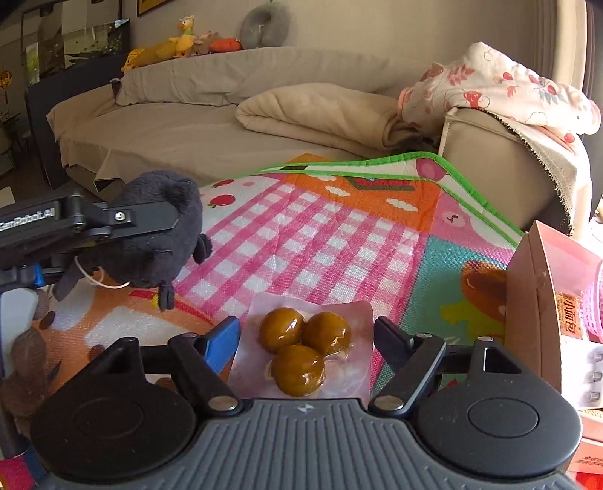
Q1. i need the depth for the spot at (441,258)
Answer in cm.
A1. Depth: 25.5 centimeters.

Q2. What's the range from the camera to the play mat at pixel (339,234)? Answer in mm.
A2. The depth is 277 millimeters.

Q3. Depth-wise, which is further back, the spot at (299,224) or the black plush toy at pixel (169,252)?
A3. The spot at (299,224) lies farther out.

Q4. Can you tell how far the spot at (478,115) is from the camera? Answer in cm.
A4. Estimated at 31.2 centimeters.

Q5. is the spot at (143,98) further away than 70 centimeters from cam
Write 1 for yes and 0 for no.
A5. 1

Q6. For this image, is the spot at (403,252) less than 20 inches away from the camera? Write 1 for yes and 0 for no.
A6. 1

